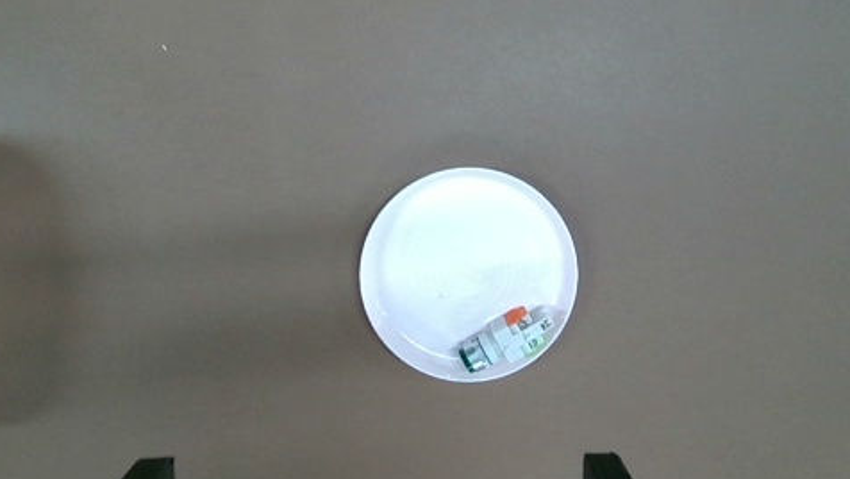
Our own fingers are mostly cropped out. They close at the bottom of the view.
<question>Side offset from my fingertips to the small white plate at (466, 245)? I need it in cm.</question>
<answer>It's 5 cm right.</answer>
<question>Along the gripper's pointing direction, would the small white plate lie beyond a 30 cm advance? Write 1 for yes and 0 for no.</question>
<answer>1</answer>
